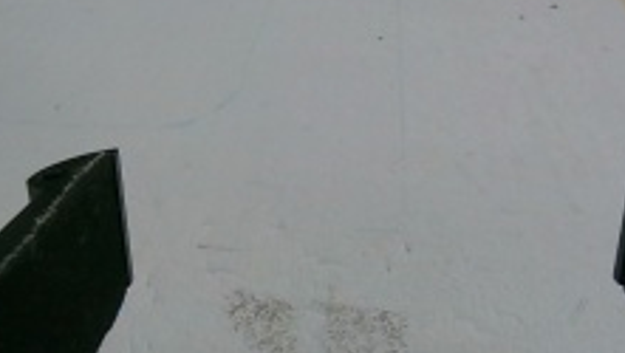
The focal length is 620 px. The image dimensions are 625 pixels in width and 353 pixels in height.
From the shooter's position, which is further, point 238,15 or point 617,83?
point 238,15

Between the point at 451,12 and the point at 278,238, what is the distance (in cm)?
19.2

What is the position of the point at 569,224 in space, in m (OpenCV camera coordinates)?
(0.085, 0.016, 0.203)

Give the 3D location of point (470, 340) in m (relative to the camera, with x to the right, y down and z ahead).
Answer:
(0.043, 0.045, 0.169)

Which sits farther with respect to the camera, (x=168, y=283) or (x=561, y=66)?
(x=561, y=66)

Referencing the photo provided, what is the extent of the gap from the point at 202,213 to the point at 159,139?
49mm

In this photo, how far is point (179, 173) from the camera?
22.7 centimetres

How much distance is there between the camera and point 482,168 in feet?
0.746

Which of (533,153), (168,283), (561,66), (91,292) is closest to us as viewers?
(91,292)

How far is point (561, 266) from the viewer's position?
7.43 inches

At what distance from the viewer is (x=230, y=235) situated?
7.93 inches

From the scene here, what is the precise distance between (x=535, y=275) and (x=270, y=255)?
0.267ft

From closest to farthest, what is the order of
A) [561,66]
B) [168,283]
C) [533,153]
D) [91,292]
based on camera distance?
1. [91,292]
2. [168,283]
3. [533,153]
4. [561,66]

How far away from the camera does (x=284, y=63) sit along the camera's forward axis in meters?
0.291

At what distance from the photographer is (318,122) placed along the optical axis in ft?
0.828

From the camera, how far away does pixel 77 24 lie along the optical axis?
0.331 metres

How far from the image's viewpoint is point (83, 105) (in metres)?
0.266

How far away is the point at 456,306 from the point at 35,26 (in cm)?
27.2

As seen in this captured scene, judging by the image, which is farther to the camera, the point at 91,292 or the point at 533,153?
the point at 533,153

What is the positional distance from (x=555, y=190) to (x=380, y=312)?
0.276 feet

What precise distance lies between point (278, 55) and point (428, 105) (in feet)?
0.266

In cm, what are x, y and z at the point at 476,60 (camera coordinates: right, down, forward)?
(7.8, -5.5, 29.1)

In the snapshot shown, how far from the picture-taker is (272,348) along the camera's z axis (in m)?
0.168
